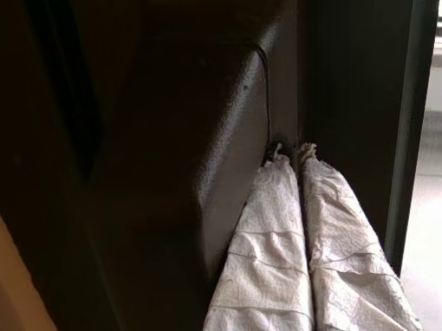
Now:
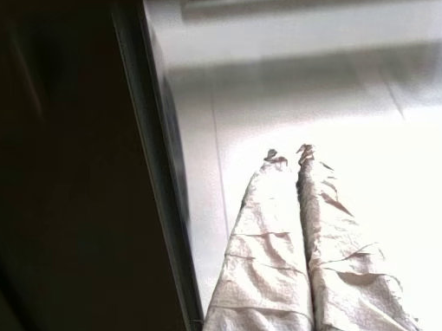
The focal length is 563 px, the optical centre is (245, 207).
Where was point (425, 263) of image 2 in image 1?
out of view
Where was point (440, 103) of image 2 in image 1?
out of view
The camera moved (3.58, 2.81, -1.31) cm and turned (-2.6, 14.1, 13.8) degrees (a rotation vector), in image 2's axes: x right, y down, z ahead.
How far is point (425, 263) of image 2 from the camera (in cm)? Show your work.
In image 1: out of view, so can't triangulate
Depth ≈ 157.4 cm
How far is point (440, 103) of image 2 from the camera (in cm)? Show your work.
In image 1: out of view, so can't triangulate
Depth ≈ 202.0 cm
